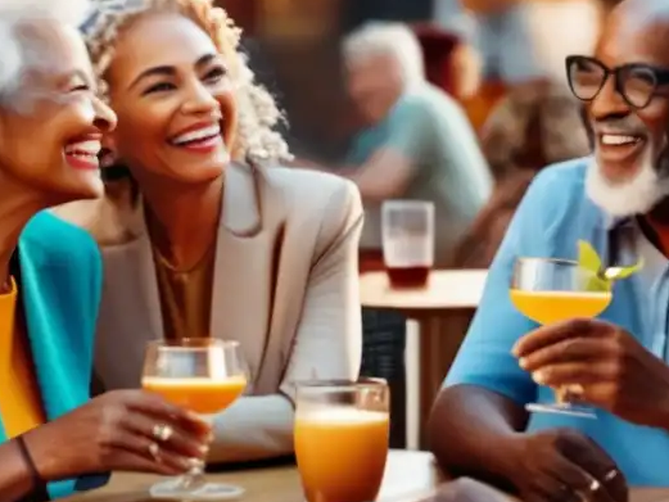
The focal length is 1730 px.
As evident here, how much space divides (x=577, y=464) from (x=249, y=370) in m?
0.72

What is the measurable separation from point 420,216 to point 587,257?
2.12m

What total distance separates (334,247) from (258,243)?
12cm

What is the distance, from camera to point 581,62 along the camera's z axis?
103 inches

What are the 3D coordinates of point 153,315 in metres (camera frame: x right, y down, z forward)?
(-0.27, 0.10, 2.67)

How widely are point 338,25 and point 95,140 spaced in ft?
29.1

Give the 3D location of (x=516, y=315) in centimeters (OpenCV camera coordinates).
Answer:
(27, 10, 259)

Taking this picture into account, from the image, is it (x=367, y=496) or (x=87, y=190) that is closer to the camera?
(x=367, y=496)

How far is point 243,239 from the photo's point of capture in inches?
105

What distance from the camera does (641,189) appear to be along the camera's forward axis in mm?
2582

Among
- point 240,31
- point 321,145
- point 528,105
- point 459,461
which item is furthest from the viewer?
point 321,145

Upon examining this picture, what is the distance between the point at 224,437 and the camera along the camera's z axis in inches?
95.0

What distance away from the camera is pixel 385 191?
565cm

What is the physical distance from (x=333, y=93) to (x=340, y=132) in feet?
0.92

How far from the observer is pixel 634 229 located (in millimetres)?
2657

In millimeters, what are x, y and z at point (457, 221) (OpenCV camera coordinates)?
(406, -97, 5702)

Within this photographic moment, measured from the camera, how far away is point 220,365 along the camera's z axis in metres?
2.14

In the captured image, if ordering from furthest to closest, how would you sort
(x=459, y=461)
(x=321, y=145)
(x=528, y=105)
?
1. (x=321, y=145)
2. (x=528, y=105)
3. (x=459, y=461)

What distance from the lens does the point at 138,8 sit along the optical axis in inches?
109

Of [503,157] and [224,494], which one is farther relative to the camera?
[503,157]

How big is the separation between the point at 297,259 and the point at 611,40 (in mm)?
591

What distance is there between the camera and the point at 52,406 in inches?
96.8

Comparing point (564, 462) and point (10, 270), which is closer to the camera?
point (564, 462)
